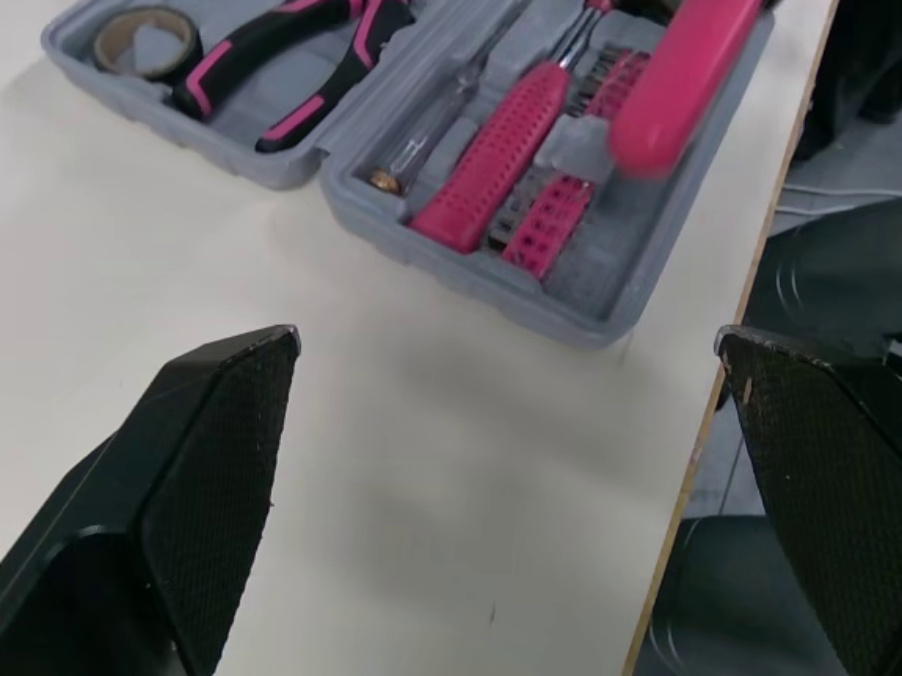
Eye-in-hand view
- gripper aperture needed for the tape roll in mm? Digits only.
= 43
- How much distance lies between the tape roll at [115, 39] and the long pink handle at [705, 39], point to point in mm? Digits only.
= 225
